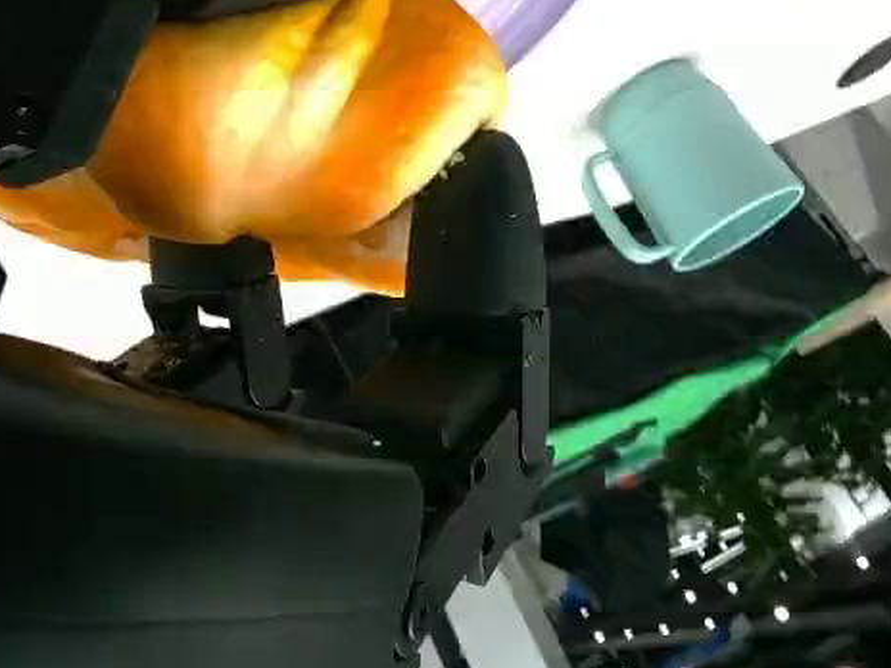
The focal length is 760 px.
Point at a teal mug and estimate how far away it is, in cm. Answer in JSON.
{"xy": [711, 187], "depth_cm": 37.1}
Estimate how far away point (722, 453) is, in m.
3.730
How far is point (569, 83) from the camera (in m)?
0.375
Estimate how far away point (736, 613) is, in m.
4.998
